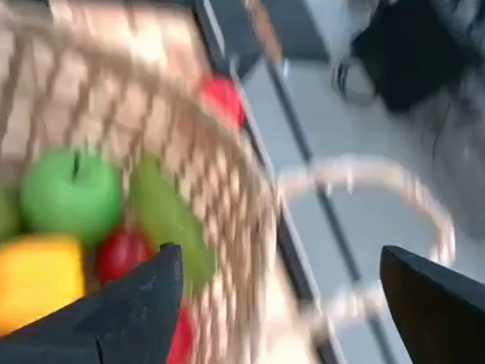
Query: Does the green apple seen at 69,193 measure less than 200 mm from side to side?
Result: Yes.
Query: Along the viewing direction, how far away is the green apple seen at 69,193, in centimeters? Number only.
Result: 28.3
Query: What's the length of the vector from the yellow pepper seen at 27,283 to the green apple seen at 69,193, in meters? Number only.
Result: 0.071
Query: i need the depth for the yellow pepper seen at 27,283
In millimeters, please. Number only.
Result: 257
